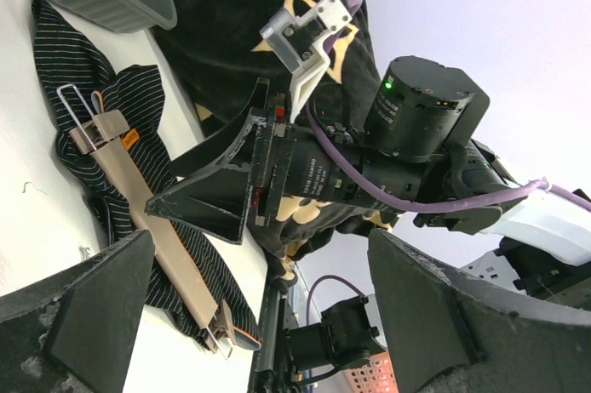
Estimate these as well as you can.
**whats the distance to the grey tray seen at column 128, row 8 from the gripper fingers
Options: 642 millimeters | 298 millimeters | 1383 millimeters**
298 millimeters

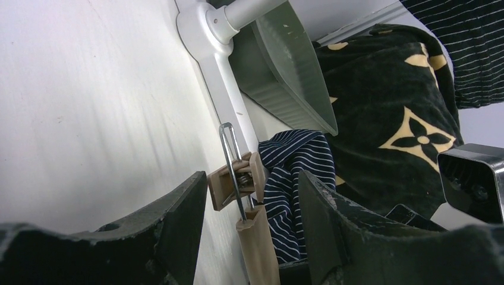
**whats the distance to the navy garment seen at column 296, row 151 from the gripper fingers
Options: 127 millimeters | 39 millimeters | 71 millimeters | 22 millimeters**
127 millimeters

